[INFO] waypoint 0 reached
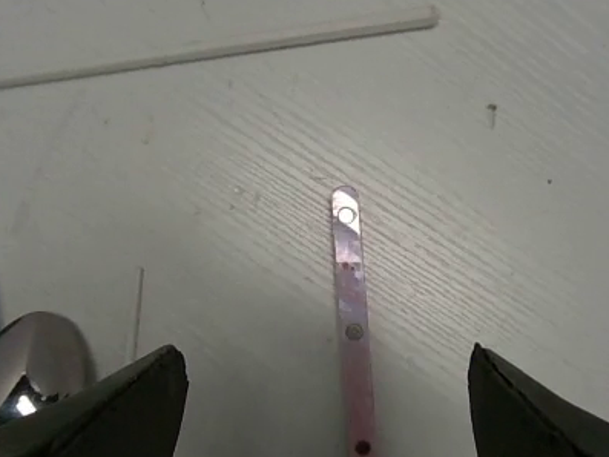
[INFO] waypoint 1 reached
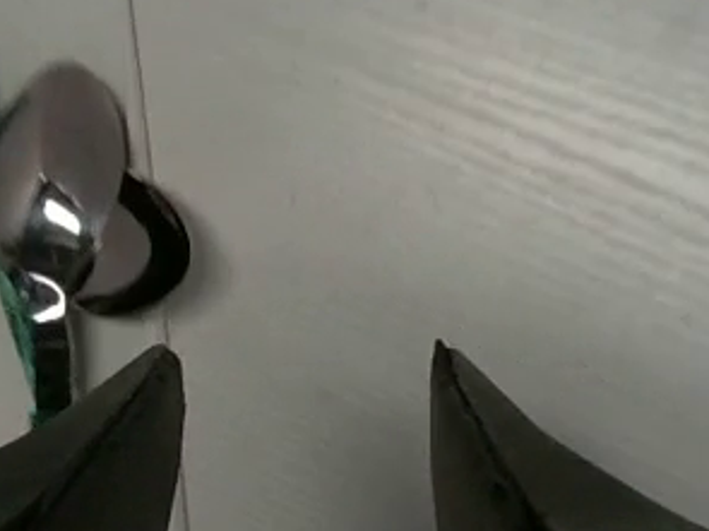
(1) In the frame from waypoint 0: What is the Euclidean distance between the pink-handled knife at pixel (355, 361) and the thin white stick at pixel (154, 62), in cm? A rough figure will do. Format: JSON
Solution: {"value_cm": 14}
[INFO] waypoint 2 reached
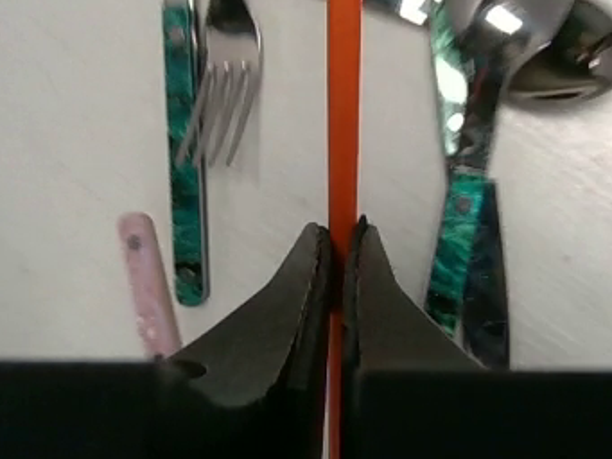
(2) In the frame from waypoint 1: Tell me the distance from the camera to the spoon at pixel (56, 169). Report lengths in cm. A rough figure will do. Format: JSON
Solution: {"value_cm": 26}
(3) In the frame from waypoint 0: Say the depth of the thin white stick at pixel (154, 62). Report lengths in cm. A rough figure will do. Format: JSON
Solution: {"value_cm": 25}
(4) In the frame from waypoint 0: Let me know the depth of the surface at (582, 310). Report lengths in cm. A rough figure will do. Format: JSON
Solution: {"value_cm": 24}
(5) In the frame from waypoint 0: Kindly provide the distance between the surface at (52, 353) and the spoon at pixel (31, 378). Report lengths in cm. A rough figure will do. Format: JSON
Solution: {"value_cm": 1}
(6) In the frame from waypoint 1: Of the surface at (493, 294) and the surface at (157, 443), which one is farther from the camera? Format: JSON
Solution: {"value": "surface at (493, 294)"}
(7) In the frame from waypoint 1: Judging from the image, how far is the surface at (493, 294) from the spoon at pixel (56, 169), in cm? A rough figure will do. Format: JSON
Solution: {"value_cm": 12}
